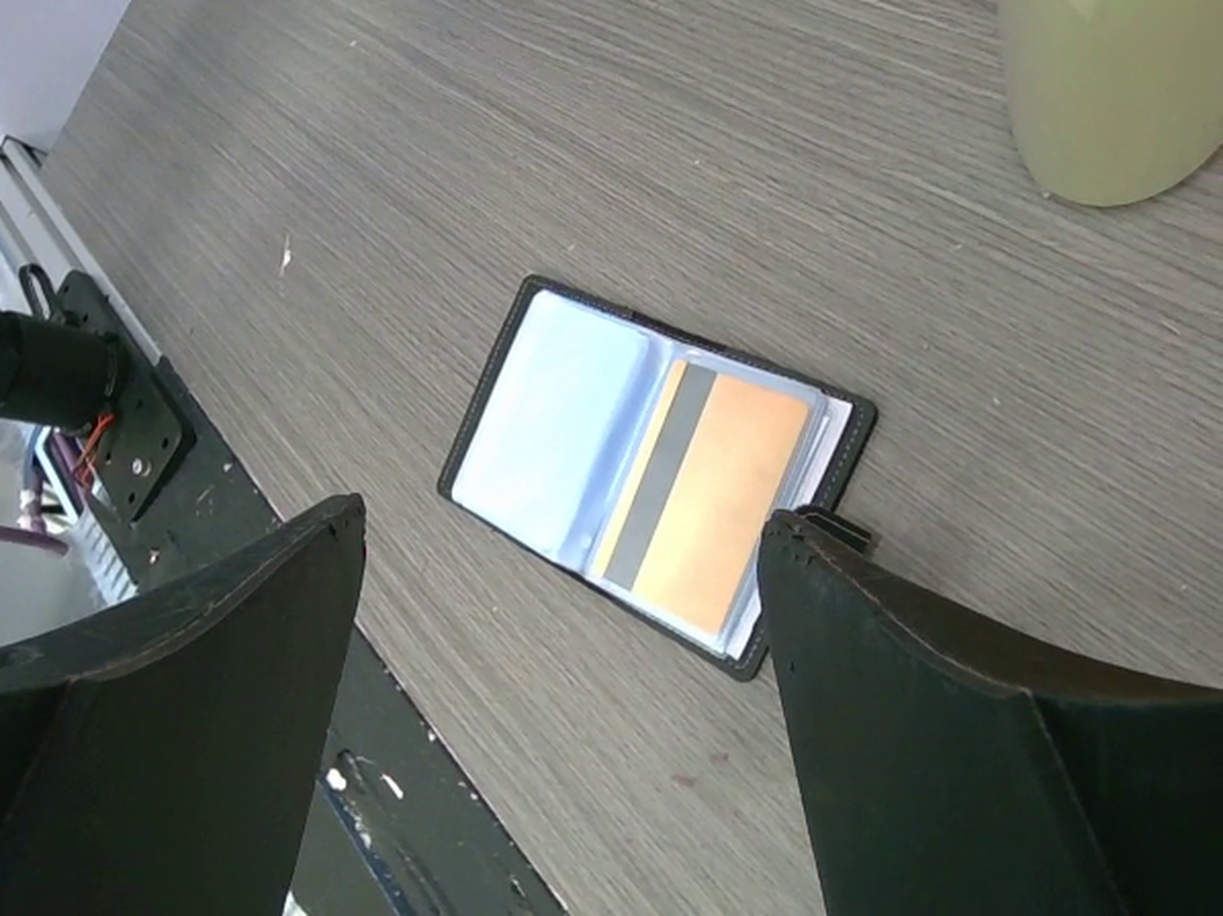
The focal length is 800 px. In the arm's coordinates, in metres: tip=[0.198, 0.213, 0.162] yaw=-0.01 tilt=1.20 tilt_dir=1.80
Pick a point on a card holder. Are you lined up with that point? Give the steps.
Card holder: pixel (561, 506)
Where the gripper would land if lowered straight down: (785, 573)
Gap right in the image ≈ -0.083 m
Gap up in the image ≈ 0.028 m
Image right, in the arm's axes = (cos(yaw), sin(yaw)) = (cos(-0.01), sin(-0.01)) = (1.000, -0.010)
Image up, in the arm's axes = (-sin(yaw), cos(yaw)) = (0.010, 1.000)
Move = gap right × image right + gap up × image up = -0.083 × (1.000, -0.010) + 0.028 × (0.010, 1.000) = (-0.083, 0.029) m
Goal = tip + move = (0.198, 0.213) + (-0.083, 0.029) = (0.115, 0.242) m
Distance to move = √((-0.083)² + 0.029²) = 0.088 m
Lined up (within 0.02 m)? 0.088 ≥ 0.02, so no
